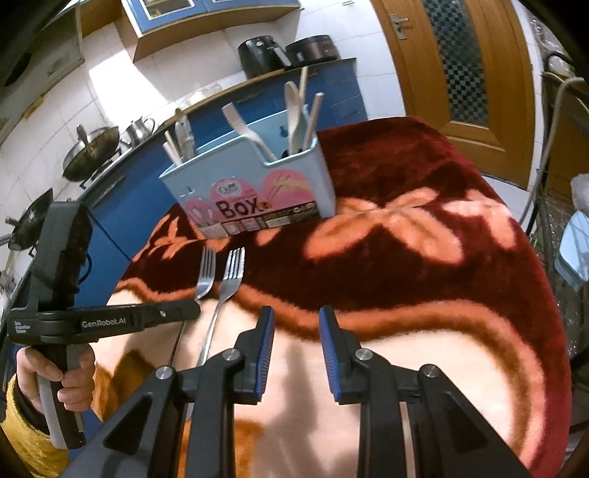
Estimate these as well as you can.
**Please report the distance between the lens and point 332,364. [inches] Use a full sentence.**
The z-distance from the camera to point 332,364 is 3.1 in.

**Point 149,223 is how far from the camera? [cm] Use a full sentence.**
From the lens, point 149,223 is about 67.6 cm away.

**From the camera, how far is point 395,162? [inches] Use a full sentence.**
From where the picture was taken, point 395,162 is about 10.2 in away.

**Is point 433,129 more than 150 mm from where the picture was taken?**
Yes

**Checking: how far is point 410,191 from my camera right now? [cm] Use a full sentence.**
Point 410,191 is at a depth of 23.4 cm.

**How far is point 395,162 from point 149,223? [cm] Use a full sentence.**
A straight line from point 395,162 to point 149,223 would be 77.3 cm long.

